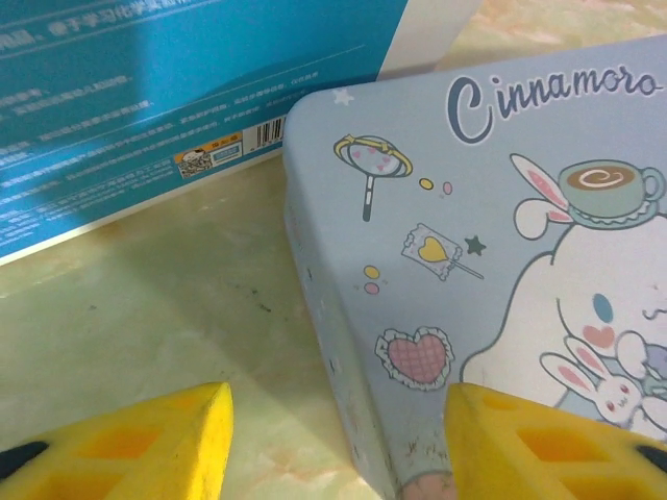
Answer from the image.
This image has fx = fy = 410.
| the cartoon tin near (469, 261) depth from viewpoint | 11 centimeters |
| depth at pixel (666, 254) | 12 centimeters |
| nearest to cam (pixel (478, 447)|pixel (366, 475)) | Pixel (478, 447) |
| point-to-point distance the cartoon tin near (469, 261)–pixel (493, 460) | 5 centimeters |
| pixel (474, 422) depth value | 8 centimeters |
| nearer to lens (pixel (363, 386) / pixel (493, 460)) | Pixel (493, 460) |
